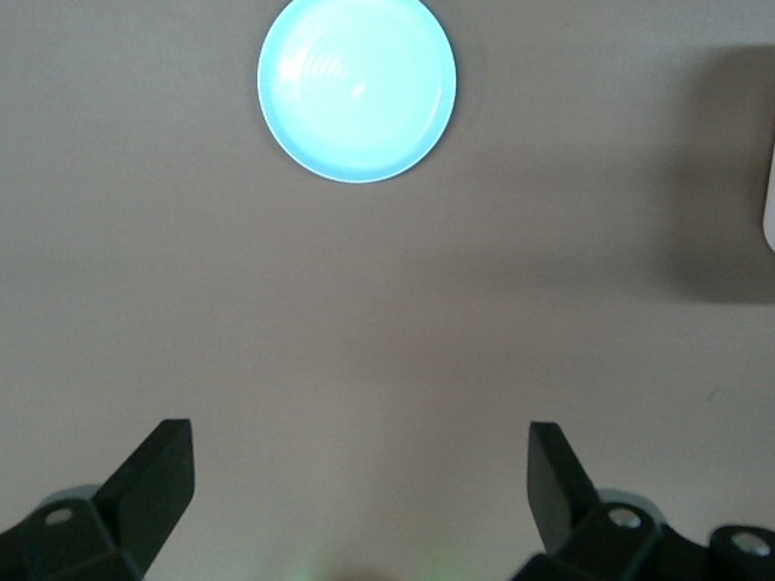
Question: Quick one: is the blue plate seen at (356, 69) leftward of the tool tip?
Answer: Yes

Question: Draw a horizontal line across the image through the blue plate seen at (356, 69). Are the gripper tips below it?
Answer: Yes

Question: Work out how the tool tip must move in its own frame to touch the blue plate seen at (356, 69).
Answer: Left: 2.8 centimeters / up: 18.8 centimeters / forward: 39.4 centimeters

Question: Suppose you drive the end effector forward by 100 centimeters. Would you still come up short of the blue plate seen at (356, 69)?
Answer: No

